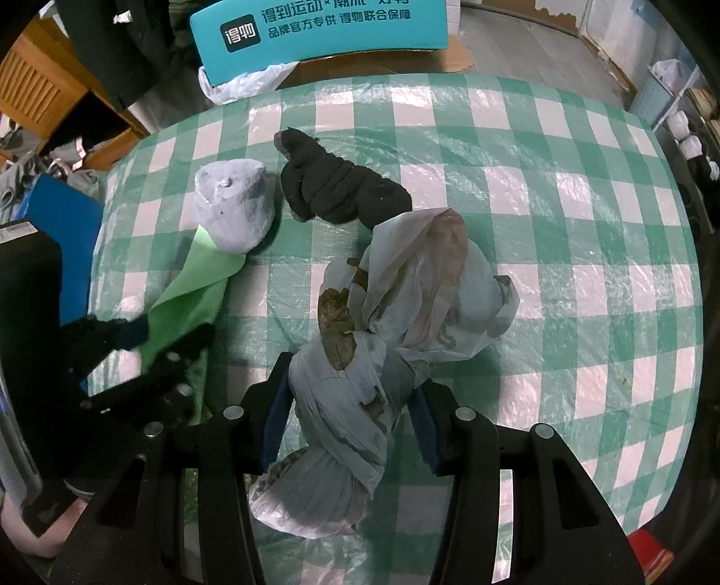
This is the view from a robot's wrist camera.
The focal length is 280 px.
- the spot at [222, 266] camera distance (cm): 17.5
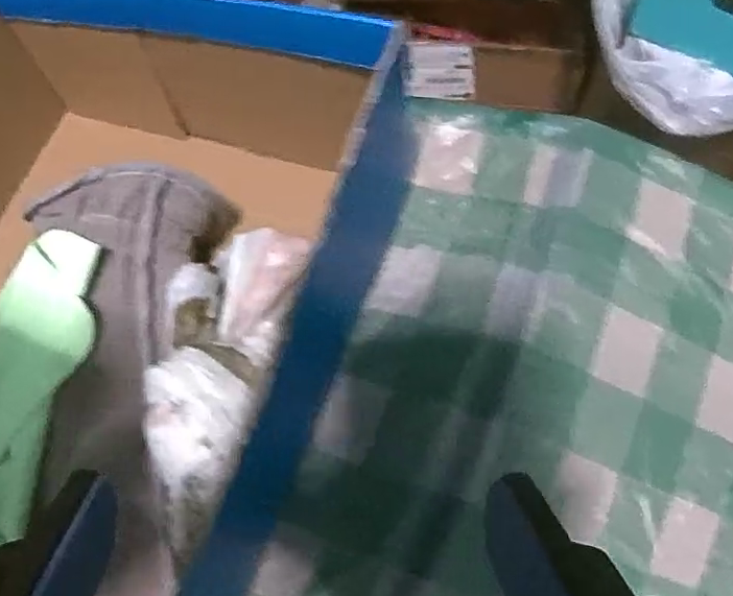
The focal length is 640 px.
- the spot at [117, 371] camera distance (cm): 24.5
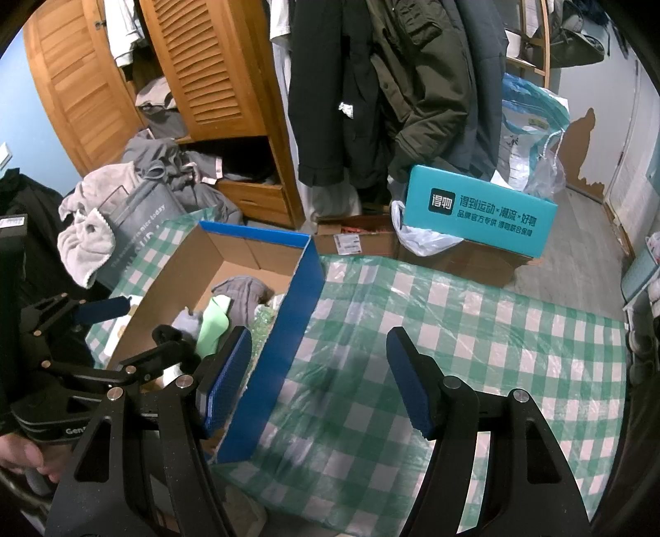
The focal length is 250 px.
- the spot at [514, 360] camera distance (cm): 28.4
